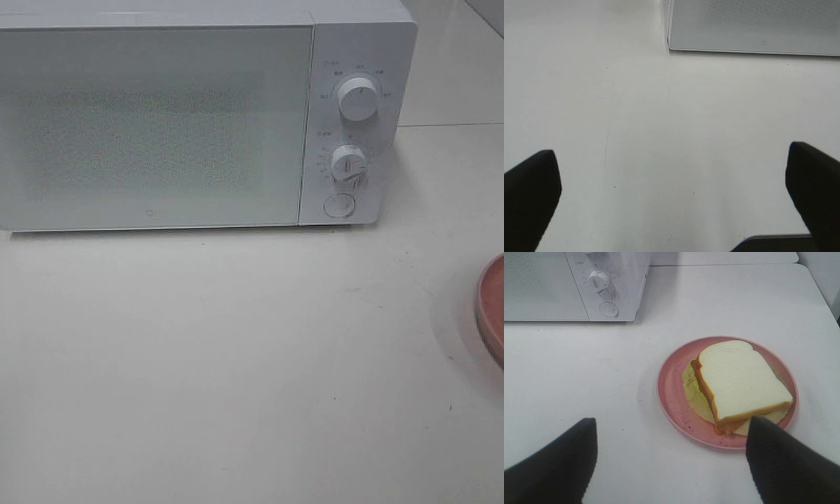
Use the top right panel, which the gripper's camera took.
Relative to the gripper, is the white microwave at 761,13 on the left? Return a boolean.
False
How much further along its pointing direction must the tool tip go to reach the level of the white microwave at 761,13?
The white microwave at 761,13 is 16.0 inches ahead.
